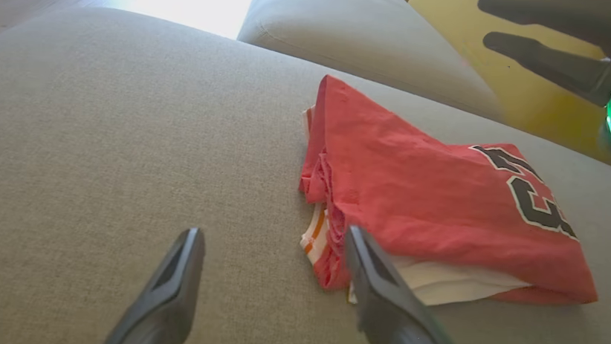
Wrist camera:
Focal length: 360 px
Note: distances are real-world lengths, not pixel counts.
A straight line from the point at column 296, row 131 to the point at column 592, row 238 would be 297 mm long.
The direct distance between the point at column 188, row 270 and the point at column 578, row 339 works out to 292 mm.
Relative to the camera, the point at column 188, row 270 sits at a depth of 83 mm.
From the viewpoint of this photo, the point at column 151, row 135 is 256 mm away.
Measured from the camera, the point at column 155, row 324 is 68 mm away.
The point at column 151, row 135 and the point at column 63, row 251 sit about 108 mm from each other.
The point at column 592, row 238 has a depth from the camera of 355 mm.
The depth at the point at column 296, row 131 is 321 mm.
